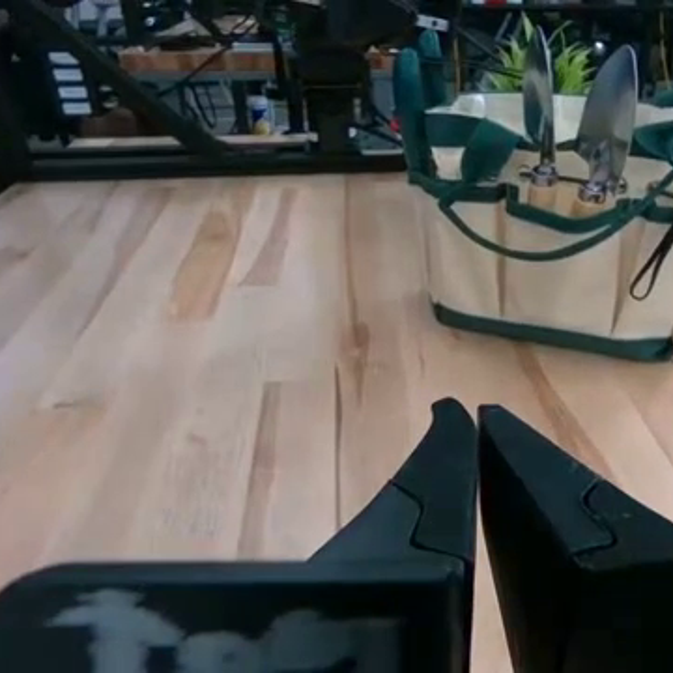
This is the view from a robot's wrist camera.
Suppose a sheet of paper hides the photo's right half. Would most of the metal blade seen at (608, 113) be hidden?
Answer: yes
Does dragging the metal blade leftward take it away from the middle of the image?
Answer: no
